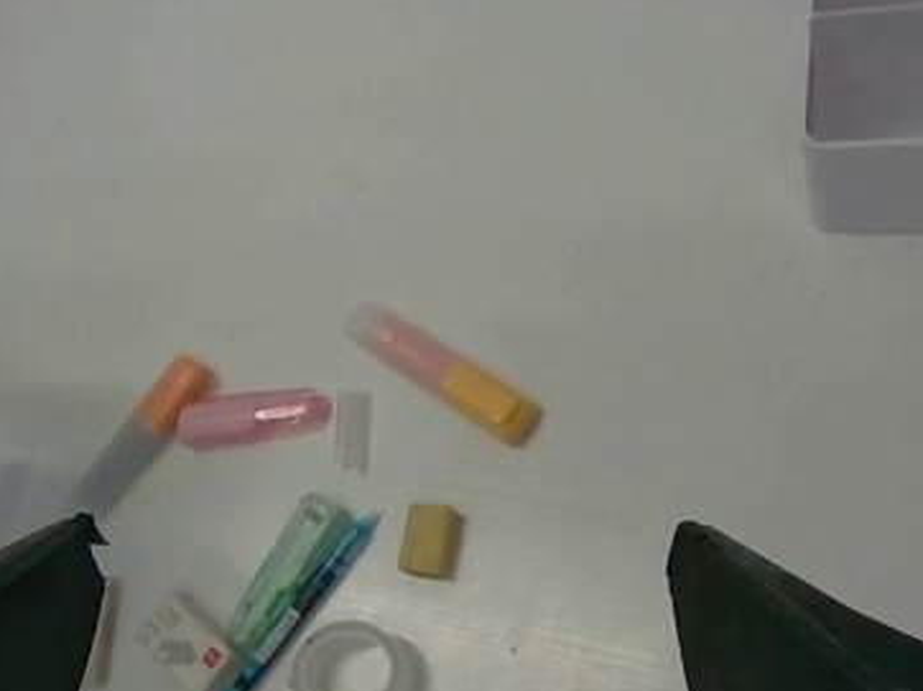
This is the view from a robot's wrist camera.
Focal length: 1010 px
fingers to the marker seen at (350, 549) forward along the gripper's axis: 184mm
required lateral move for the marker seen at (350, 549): left
